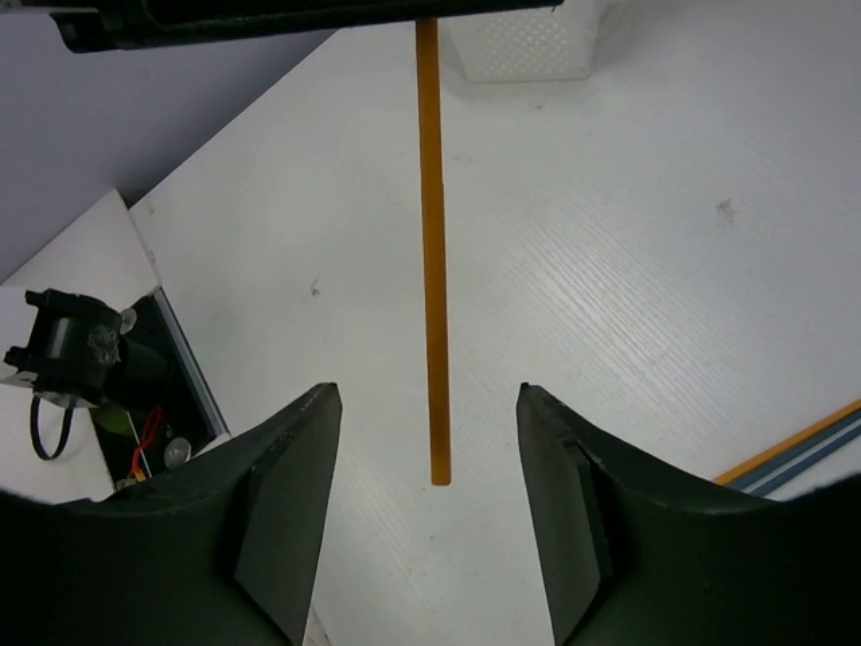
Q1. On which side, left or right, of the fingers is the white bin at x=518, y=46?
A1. From what I can see, right.

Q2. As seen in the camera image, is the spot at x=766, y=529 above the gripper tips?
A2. No.

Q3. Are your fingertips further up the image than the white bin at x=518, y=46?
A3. No.

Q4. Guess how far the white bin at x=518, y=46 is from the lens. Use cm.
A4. Looks like 47.2 centimetres.

